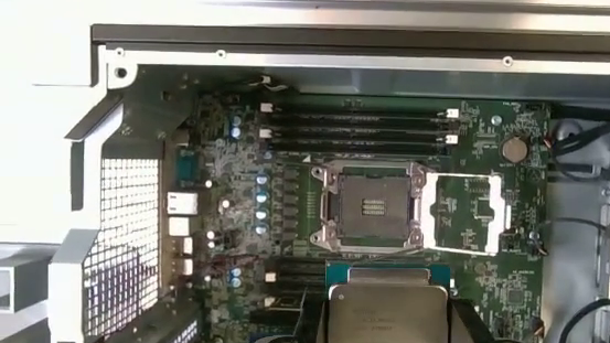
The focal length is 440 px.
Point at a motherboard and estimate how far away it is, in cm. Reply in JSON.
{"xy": [314, 182], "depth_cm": 36.3}
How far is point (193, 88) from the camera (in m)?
0.317
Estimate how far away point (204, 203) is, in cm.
35.2
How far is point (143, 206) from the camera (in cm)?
30.6
